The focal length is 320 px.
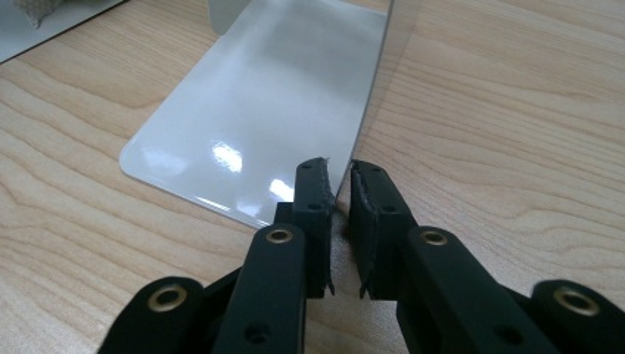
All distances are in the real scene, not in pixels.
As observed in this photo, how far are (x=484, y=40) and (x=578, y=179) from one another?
83 millimetres

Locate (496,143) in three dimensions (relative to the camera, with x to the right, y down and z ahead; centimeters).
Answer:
(7.5, -1.3, 13.0)

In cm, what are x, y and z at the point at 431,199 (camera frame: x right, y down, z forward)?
(4.4, 0.8, 11.7)

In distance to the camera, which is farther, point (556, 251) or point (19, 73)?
point (19, 73)

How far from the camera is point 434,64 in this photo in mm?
153

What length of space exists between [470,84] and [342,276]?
107 mm

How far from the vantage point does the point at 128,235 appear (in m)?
0.109

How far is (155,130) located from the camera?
131mm

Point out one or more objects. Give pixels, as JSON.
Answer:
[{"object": "upright wall", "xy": [383, 67]}]

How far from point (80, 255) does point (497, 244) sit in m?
0.140

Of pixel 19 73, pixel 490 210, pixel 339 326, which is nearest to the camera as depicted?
pixel 339 326

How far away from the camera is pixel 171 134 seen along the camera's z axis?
5.12 inches

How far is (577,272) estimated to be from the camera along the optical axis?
0.104 metres

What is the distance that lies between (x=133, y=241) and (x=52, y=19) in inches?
5.64

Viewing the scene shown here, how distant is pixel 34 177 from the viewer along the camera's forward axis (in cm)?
12.1

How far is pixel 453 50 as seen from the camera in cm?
15.9

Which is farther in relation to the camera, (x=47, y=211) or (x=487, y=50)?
(x=487, y=50)

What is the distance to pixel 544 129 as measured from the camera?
5.27 inches
